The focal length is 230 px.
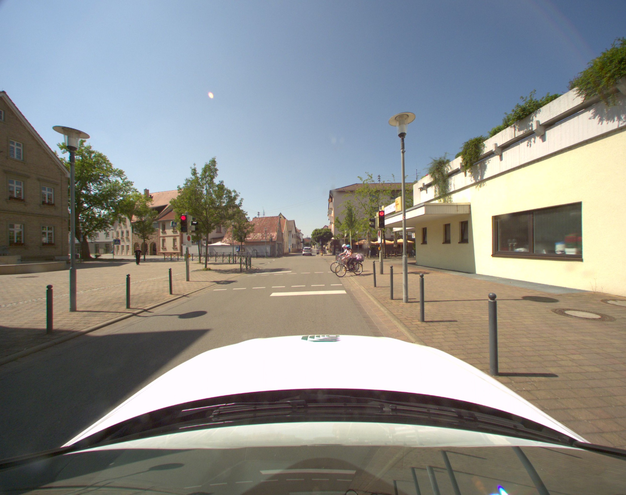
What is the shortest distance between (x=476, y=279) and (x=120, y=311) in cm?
1100

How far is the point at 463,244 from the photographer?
1085cm

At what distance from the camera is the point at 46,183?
80.4 ft

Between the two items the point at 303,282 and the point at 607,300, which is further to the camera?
the point at 303,282

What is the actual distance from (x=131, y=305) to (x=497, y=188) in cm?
1271

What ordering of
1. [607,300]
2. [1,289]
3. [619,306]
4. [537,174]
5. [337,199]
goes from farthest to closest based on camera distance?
[337,199] > [1,289] > [537,174] > [607,300] > [619,306]

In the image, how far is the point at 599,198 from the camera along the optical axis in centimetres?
581

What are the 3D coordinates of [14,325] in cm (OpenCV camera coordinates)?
(-610, 158, 472)

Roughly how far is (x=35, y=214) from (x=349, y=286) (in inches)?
1300

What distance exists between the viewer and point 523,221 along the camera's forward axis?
7988 millimetres

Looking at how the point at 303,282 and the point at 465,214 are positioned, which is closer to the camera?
the point at 303,282

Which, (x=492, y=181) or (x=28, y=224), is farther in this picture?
(x=28, y=224)

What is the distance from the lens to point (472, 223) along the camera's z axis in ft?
33.6

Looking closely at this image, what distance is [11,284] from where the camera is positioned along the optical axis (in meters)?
9.99

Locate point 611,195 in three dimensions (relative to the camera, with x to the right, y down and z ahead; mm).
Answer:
(7015, -1192, 5578)

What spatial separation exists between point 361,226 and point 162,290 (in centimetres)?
1750

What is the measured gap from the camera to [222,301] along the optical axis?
6805 millimetres

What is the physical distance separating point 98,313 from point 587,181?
12.7m

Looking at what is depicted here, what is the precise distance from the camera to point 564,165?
21.6ft

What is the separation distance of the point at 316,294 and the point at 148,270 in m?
15.9

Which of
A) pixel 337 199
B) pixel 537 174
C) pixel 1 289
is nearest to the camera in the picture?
pixel 537 174

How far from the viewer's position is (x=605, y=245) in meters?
5.71

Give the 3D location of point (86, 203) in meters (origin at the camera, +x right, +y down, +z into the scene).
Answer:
(-30.66, -5.58, 31.08)
